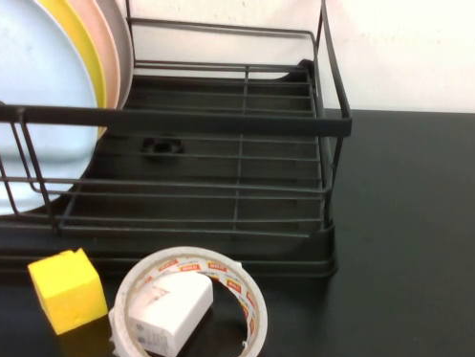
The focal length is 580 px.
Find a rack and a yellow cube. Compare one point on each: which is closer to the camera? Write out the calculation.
Rack: at (217, 163), depth ~ 54.2 cm
Yellow cube: at (66, 279), depth ~ 37.6 cm
Comparison: 37.6 < 54.2
Closer to the camera: yellow cube
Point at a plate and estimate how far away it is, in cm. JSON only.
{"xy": [39, 69], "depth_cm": 43.4}
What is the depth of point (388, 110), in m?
0.683
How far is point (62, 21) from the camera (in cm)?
41.8
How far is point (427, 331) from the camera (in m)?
0.415
